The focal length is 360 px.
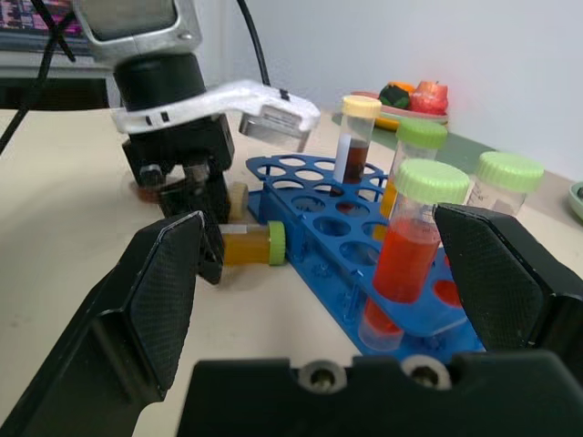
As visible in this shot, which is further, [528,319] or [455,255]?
[455,255]

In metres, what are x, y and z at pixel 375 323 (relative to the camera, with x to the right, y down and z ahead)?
(0.051, 0.062, 0.211)

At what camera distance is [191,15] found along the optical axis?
0.20 m

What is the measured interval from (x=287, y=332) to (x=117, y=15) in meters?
0.20

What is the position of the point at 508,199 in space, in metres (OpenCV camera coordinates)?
(0.125, -0.010, 0.202)

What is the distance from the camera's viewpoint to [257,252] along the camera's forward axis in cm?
27.1

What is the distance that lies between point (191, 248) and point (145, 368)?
0.03 m

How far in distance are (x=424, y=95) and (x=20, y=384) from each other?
2.292 ft

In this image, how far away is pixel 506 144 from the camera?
617 mm

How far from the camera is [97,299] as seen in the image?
6.0 cm

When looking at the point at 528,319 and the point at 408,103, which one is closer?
the point at 528,319

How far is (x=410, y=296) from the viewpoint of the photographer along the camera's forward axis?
0.20 metres

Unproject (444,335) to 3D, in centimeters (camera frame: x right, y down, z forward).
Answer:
(9.0, 6.8, 20.5)

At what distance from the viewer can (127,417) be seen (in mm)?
64

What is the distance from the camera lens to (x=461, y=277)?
0.09 m

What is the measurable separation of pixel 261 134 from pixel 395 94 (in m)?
0.52

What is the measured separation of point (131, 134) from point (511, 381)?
220 mm

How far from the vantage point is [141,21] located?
184 mm

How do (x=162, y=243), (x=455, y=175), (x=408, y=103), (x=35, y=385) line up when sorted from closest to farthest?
(x=35, y=385)
(x=162, y=243)
(x=455, y=175)
(x=408, y=103)

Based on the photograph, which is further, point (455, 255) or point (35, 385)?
point (455, 255)

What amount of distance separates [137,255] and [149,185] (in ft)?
0.55

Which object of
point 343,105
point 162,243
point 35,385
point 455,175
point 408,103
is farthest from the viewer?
point 408,103

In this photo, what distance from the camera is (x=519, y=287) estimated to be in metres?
0.07
